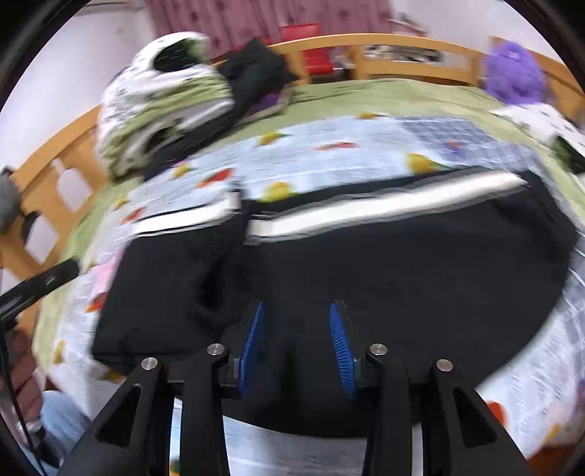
1. Please tell me the depth of the red chair at (317, 62) as seen from the camera.
Approx. 129.4 cm
2. Which would the camera see as farther away: the spot at pixel (244, 327) or the spot at pixel (182, 137)?
The spot at pixel (182, 137)
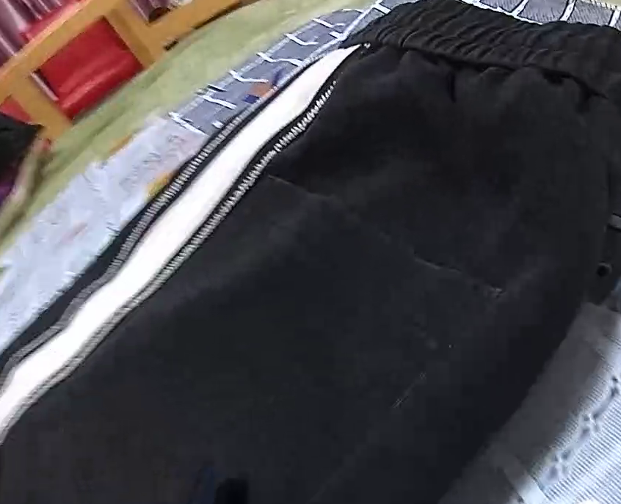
3. Please tell me the depth of the pants at (344, 266) as seen from the camera.
Approx. 15.2 cm
4. Which would the camera see as farther away: the spot at pixel (336, 59) or the spot at pixel (597, 231)?
The spot at pixel (336, 59)
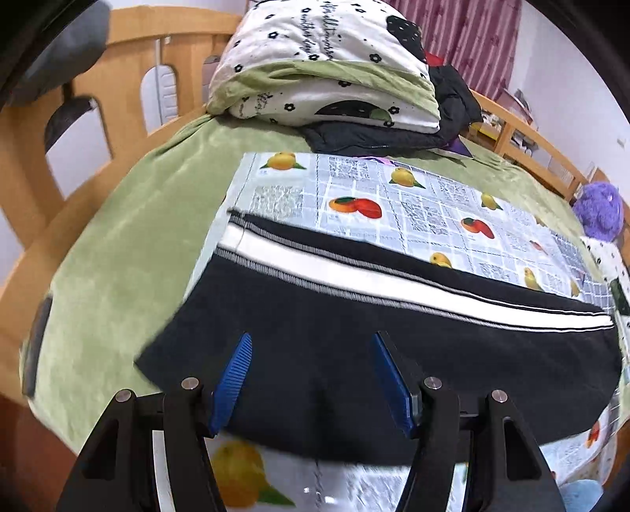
5. Please tell me the depth of the dark garment at (394, 138) as seen from the camera.
Approx. 49.9 cm
6. Which would the camera see as farther away: the green bed cover at (130, 252) or the fruit-print cloth at (394, 197)?
The fruit-print cloth
